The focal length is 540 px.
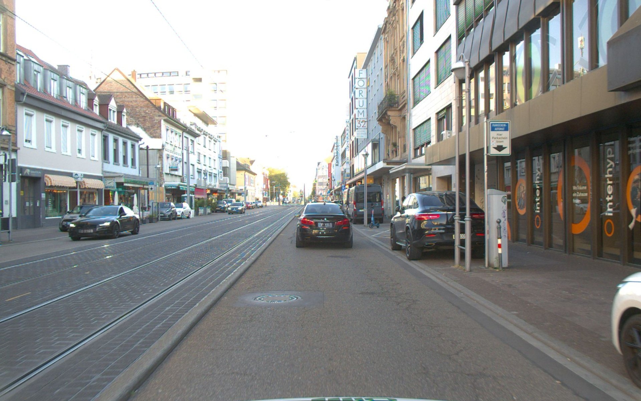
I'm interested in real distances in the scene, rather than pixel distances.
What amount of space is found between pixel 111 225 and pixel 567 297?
20.1 m

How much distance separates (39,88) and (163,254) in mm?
24533

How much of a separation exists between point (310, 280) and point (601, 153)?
782 centimetres

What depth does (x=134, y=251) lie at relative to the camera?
54.2 feet

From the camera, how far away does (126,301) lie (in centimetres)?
805

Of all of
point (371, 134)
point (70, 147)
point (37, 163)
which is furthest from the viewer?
point (371, 134)

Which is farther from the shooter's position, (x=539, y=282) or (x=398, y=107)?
(x=398, y=107)

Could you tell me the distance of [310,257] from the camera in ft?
49.9

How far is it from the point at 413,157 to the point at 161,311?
29.8 metres

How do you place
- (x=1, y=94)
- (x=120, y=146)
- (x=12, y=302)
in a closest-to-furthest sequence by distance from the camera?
(x=12, y=302) < (x=1, y=94) < (x=120, y=146)

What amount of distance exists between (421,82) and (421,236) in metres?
21.9

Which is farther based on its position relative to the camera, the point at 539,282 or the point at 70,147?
the point at 70,147

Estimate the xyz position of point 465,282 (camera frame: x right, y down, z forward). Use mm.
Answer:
(2660, 1550, 10292)

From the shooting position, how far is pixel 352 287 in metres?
9.92

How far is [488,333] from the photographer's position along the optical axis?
647 centimetres

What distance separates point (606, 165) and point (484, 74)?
8919mm

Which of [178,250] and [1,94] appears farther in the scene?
[1,94]

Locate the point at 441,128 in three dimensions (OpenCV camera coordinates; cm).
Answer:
(627, -353, 2923)

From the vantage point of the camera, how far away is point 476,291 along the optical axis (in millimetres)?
9337

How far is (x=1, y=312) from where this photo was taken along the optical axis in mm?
7334

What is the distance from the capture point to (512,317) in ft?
23.8

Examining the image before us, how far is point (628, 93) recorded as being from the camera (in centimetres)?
907

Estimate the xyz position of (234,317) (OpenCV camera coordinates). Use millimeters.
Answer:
(-1227, 1536, 7216)
